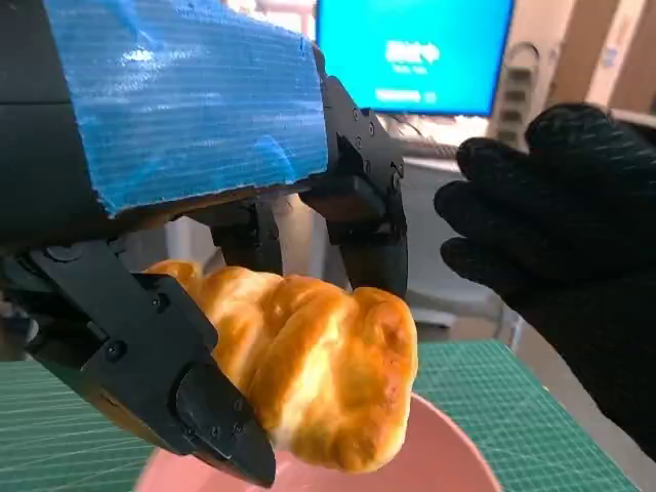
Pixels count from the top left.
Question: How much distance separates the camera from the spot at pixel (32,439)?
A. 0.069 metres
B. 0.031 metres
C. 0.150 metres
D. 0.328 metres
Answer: D.

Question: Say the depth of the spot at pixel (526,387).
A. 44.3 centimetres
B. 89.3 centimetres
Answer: A.

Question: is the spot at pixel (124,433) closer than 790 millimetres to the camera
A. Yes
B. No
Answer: A.

